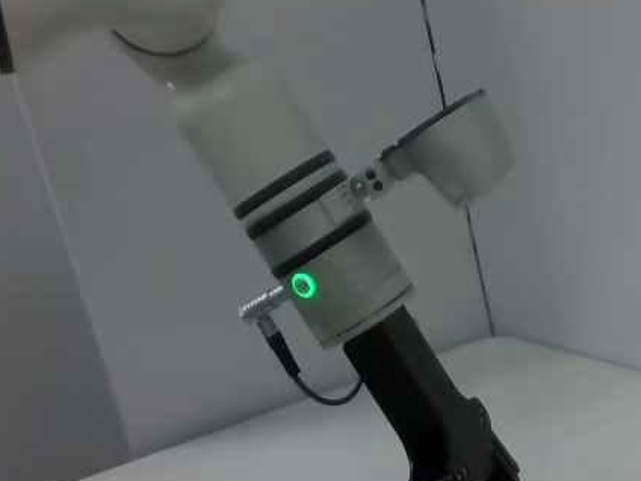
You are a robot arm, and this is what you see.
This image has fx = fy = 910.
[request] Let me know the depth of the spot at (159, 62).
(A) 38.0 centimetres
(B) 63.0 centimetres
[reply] A
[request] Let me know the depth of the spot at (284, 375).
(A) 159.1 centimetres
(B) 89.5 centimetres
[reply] B
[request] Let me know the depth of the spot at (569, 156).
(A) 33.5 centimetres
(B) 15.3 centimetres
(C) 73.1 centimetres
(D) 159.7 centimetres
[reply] C
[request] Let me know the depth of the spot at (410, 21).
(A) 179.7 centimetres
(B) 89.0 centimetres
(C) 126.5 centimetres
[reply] B
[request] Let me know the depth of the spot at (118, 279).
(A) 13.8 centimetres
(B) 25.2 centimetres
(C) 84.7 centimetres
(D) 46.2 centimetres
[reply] C
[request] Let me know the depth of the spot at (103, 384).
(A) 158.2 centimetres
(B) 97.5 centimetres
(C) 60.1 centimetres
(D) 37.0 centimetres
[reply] B
